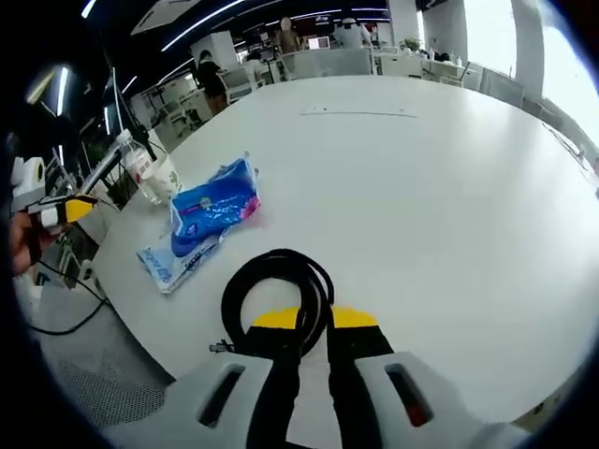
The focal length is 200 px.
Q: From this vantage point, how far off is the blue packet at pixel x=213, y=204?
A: The depth is 24.9 cm.
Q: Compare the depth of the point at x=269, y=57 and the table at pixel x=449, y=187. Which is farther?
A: The more distant is the point at x=269, y=57.
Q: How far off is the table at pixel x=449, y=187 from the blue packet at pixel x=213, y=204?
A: The distance is about 32.6 cm.
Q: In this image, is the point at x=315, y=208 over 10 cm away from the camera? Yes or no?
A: Yes.
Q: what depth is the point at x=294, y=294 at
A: 17.5 cm from the camera.
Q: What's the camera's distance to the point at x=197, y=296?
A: Its depth is about 18.7 cm.
